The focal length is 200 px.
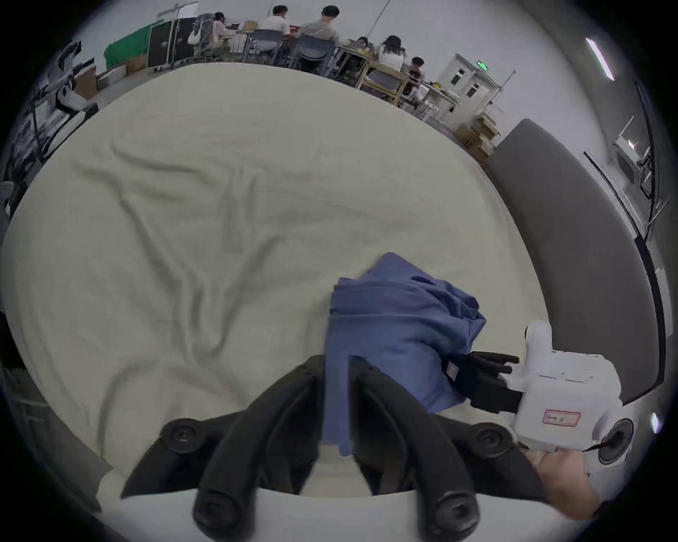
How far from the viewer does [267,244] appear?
0.693 feet

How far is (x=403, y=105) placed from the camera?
249.4 cm

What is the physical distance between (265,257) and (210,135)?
0.924 feet

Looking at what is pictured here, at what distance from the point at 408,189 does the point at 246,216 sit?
31.6 centimetres

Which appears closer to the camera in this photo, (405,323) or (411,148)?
(405,323)

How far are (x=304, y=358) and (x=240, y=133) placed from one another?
15.13 inches

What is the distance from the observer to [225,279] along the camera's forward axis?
0.178 meters

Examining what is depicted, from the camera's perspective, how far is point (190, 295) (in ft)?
0.517

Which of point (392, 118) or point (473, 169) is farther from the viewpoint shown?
point (473, 169)

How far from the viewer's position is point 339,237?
0.827 feet

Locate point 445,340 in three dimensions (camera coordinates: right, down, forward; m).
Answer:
(0.110, 0.072, 0.182)

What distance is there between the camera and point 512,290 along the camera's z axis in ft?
1.272

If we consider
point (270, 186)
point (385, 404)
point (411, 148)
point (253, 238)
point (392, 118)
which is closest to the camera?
point (385, 404)

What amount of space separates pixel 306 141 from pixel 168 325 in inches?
14.61

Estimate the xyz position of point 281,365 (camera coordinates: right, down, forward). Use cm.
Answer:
(-5.2, 8.5, 16.4)

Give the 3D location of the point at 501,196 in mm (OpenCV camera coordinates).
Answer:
(896, -416, 817)

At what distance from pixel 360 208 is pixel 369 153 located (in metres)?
0.196

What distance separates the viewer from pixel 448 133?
12.799 feet

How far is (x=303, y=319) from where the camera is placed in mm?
191

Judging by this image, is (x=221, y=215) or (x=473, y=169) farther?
(x=473, y=169)

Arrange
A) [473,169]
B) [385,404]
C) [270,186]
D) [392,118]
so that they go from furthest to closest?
[473,169] > [392,118] > [270,186] > [385,404]

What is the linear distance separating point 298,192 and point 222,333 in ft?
0.668

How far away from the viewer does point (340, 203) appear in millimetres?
282
